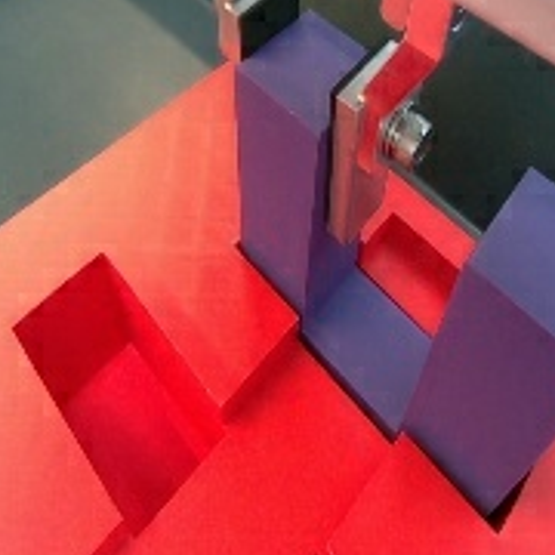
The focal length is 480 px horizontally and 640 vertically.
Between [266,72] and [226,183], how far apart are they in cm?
5.9

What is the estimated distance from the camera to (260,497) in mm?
139

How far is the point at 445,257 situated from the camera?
6.65 inches

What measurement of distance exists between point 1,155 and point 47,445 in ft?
0.571

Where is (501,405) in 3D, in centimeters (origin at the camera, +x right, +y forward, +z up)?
(5.2, 11.2, -2.3)

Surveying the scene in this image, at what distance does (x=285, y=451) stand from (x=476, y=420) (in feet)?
0.181

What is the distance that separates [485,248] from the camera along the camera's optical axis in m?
0.103

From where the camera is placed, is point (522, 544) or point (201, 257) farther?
point (201, 257)

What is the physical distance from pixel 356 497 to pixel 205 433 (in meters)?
0.058

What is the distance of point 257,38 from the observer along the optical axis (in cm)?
13.1

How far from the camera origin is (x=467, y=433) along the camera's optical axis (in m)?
0.126

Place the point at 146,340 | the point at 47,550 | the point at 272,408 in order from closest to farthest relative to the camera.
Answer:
the point at 47,550 < the point at 272,408 < the point at 146,340

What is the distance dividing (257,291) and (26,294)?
76 millimetres

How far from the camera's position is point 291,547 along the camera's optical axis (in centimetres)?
13.4

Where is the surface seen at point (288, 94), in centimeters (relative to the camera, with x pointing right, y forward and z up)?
(0.3, 12.4, 3.6)

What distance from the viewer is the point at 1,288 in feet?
0.518

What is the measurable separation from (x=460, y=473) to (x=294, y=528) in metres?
0.048

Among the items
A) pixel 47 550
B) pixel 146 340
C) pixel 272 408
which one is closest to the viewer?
pixel 47 550

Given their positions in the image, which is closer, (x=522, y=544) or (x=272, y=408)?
(x=522, y=544)

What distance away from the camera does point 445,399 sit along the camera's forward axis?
12.6 cm

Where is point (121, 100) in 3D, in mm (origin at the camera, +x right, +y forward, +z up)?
(-92, 284, 79)

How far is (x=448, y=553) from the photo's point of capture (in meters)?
0.124

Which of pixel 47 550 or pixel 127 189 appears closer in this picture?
pixel 47 550
